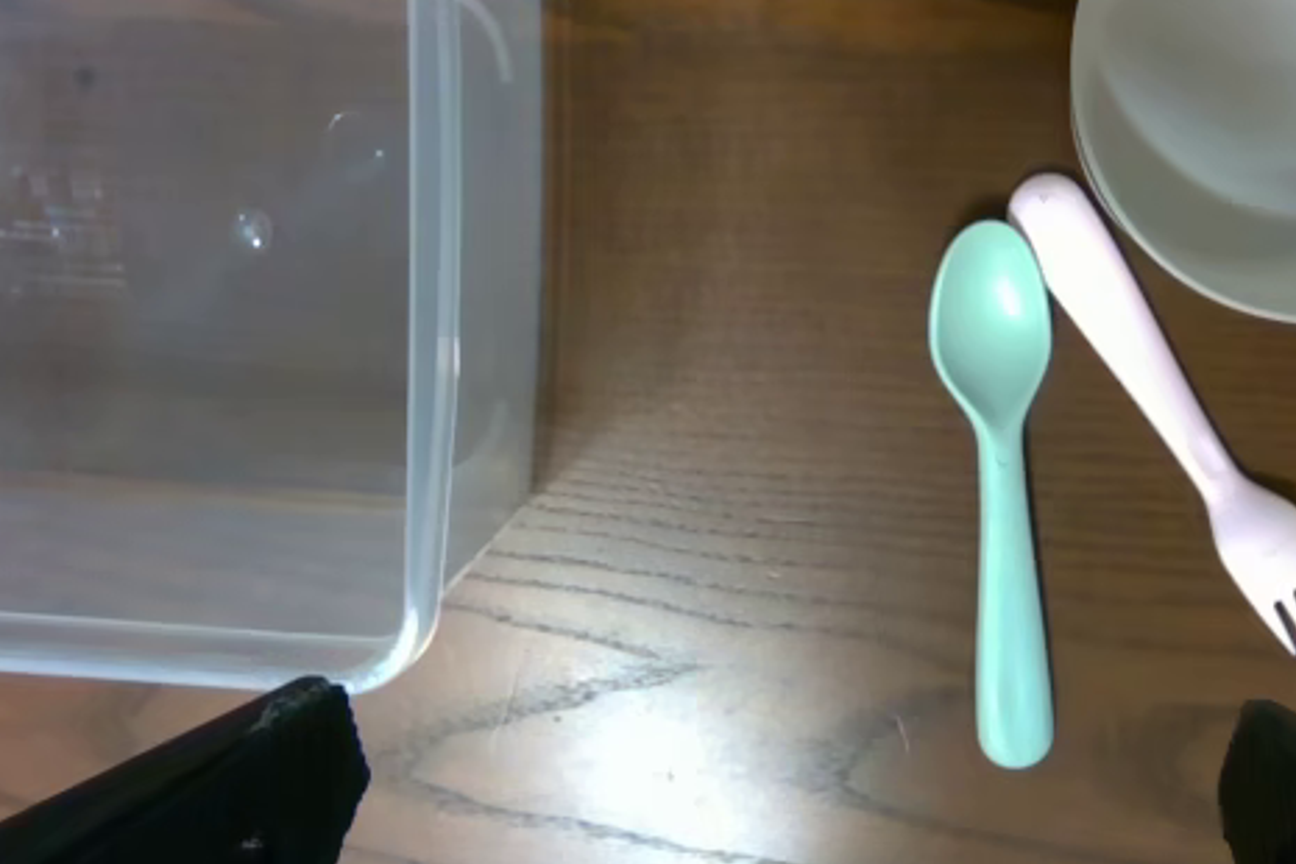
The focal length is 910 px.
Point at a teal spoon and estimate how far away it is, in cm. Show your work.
Pixel: (988, 307)
Edges: (988, 221), (992, 759)
Size in the image = sqrt((992 - 988)^2 + (759 - 221)^2) = 538 px
Physical size: about 16.0 cm
Depth = focal length * physical size / size in the image = 910 * 16.0 / 538 = 27.1 cm
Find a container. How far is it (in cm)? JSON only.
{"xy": [218, 121], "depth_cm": 26.0}
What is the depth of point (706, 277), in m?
0.259
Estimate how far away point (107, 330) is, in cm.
27.2
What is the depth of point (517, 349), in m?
0.266
